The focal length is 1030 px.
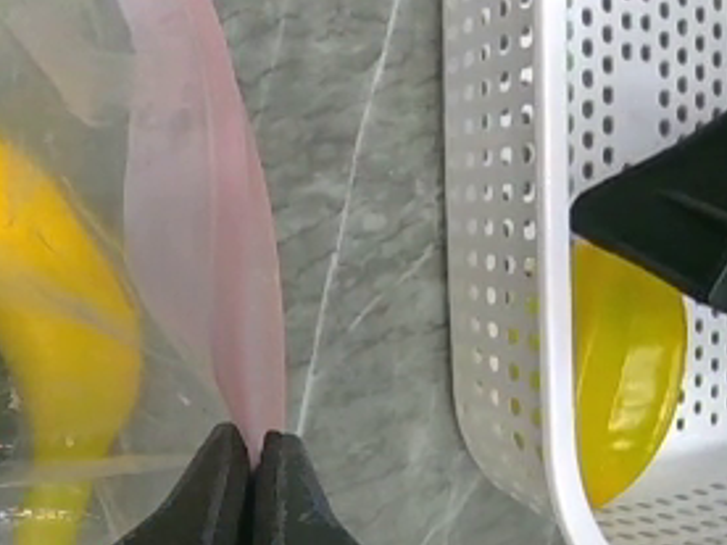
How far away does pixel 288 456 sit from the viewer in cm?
12.8

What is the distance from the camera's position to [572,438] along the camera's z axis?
0.31 m

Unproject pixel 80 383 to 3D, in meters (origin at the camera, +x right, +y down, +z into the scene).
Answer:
(-0.084, 0.033, 0.300)

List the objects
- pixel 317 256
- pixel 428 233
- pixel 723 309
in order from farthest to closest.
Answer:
pixel 428 233
pixel 317 256
pixel 723 309

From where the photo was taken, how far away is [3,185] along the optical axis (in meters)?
0.28

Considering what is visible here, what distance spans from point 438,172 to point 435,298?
0.05 m

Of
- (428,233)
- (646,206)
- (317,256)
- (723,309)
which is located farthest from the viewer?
(428,233)

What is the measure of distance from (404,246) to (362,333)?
0.117 feet

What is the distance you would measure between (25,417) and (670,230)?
7.83 inches

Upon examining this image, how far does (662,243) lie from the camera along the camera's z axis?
314mm

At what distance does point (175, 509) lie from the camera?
4.20 inches

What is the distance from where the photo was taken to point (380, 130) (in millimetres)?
371

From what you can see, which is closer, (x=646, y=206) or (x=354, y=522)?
(x=646, y=206)

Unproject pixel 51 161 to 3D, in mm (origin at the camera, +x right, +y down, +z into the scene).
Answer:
(-92, -32, 299)

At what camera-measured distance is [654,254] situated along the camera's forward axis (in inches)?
12.42

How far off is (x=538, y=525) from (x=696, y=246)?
158mm

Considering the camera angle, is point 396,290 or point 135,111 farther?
point 396,290

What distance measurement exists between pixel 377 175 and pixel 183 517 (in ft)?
0.90

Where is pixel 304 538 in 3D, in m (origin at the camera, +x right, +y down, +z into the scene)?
(-0.006, 0.026, 0.099)

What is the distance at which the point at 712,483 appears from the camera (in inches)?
16.87

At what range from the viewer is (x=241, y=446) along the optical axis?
0.13 m

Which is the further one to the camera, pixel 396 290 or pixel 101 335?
pixel 396 290

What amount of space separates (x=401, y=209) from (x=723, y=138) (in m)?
0.12
